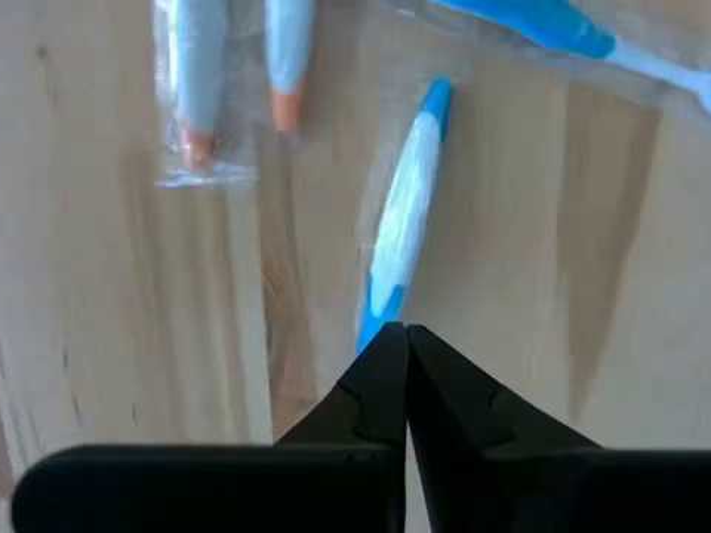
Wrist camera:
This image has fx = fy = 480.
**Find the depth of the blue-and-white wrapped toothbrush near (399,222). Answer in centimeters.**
14.5 cm

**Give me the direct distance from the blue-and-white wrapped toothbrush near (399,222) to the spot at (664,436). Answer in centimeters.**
13.1 cm

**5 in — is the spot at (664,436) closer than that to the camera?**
no

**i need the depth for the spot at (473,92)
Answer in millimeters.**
145 mm

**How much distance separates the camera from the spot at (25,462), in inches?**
6.3 in

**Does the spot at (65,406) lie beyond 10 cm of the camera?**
yes

